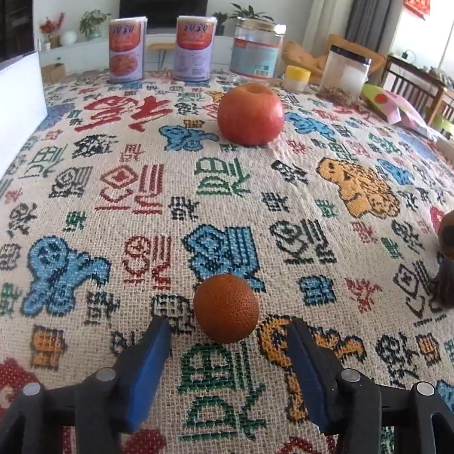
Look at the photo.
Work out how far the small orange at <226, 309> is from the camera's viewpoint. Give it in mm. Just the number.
106
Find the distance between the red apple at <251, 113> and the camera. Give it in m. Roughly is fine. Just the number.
0.21
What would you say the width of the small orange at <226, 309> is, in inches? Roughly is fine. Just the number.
1
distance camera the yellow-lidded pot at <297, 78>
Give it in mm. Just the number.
389
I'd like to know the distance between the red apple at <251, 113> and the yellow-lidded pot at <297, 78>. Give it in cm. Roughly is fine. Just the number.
28
